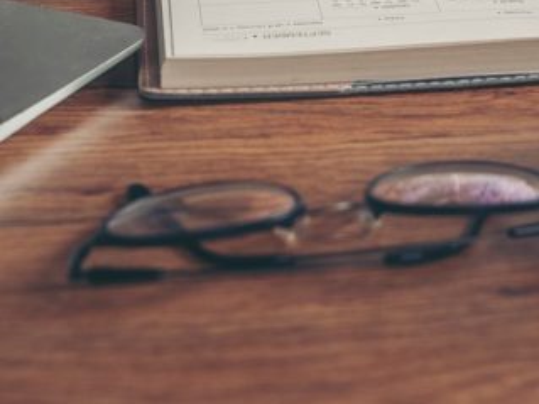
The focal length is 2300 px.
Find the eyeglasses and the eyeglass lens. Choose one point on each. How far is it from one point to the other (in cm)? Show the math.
Eyeglasses: at (288, 217), depth: about 64.5 cm
Eyeglass lens: at (201, 210), depth: about 64.9 cm
Offset in the image plane: about 2.5 cm
Depth offset = 64.9 - 64.5 = 0.4 cm
Distance = sqrt(offset in the image plane^2 + depth offset^2) = sqrt(2.5^2 + 0.4^2) = 2.5 cm
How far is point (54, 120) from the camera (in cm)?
70.5
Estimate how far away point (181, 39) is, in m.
0.73
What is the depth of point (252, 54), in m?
0.72
